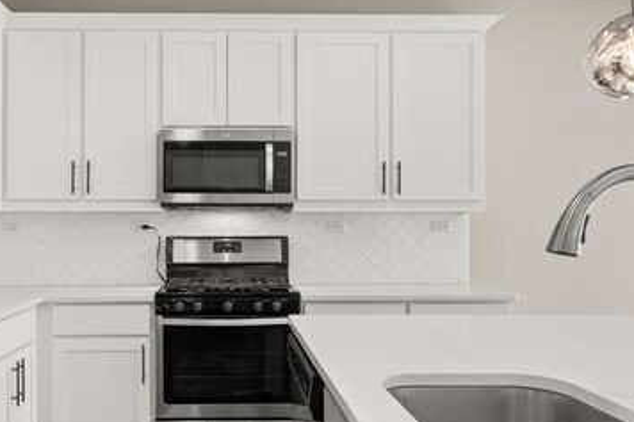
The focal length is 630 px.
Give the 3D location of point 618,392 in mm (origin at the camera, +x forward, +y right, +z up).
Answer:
(1178, 522, -320)

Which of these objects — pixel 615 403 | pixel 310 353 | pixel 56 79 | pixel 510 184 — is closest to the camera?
pixel 615 403

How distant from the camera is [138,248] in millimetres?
3618

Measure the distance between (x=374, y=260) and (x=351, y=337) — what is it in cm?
221

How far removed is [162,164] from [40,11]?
54.2 inches

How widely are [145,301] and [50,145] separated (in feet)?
3.32

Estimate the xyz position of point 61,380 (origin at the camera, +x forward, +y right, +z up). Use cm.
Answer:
(300, -129, -85)

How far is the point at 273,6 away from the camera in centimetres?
389

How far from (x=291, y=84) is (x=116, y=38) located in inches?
38.7

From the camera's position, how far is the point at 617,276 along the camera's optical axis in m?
4.20

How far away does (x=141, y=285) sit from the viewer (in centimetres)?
360

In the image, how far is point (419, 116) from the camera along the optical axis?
358cm

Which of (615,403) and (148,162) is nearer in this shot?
(615,403)

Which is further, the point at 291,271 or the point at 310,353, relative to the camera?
the point at 291,271

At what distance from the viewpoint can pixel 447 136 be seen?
11.8ft

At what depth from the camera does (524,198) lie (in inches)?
162

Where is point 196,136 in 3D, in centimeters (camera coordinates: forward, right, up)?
(332, -65, 40)

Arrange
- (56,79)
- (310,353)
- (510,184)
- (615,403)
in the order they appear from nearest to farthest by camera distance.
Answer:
(615,403), (310,353), (56,79), (510,184)

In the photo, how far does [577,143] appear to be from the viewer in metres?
4.18

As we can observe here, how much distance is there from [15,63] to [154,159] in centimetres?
91

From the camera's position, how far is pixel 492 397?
130cm

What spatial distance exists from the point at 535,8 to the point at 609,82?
6.70 ft

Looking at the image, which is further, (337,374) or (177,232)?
(177,232)
